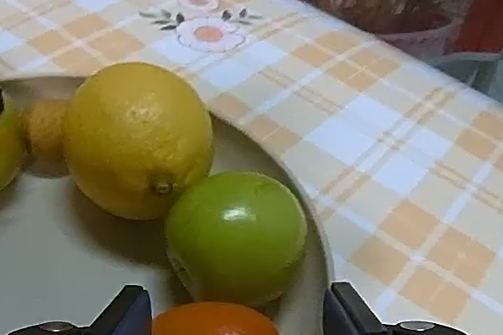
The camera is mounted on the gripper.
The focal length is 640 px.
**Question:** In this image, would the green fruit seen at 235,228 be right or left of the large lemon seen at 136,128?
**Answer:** Right.

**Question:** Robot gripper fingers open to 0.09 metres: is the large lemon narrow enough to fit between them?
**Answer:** Yes.

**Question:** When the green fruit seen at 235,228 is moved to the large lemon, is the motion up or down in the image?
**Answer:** Up.

